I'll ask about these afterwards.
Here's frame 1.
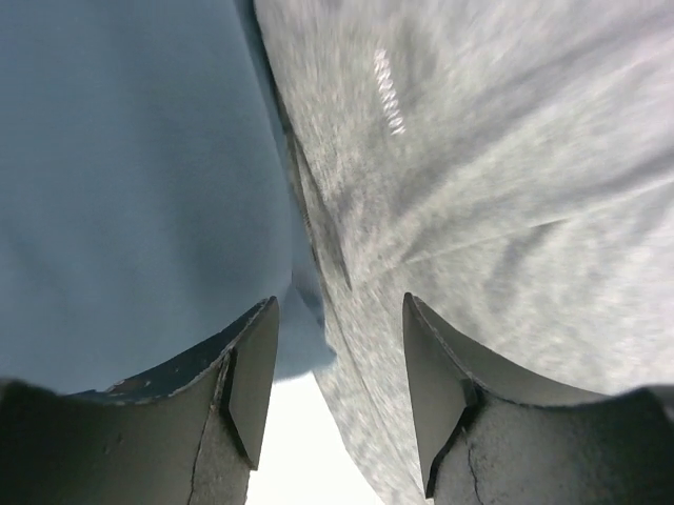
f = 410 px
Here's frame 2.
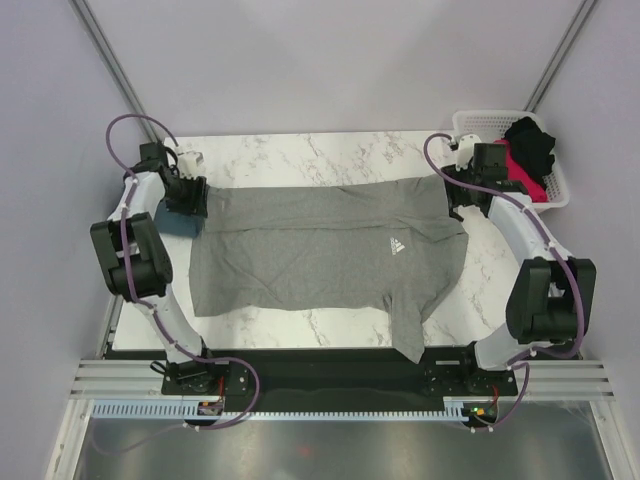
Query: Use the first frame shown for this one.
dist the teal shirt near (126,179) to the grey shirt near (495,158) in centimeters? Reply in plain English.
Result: Around 16.7 cm, point to point.
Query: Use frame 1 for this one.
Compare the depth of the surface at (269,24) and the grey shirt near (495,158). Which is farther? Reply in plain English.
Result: The grey shirt near (495,158) is farther.
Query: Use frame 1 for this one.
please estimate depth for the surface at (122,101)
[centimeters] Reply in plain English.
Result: Its depth is about 13.6 cm.
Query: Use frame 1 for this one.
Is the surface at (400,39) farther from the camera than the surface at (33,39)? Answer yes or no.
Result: Yes.
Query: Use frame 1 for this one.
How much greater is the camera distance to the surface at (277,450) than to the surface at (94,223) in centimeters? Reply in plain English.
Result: About 11.8 cm.
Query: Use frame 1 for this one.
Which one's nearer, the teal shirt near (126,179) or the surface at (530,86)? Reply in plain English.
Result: The teal shirt near (126,179), by the look of it.
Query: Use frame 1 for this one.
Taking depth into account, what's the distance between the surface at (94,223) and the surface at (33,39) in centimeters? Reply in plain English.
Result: Just about 5.8 cm.
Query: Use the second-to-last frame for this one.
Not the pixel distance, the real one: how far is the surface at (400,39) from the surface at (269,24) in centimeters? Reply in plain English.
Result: 5.8 cm or so.
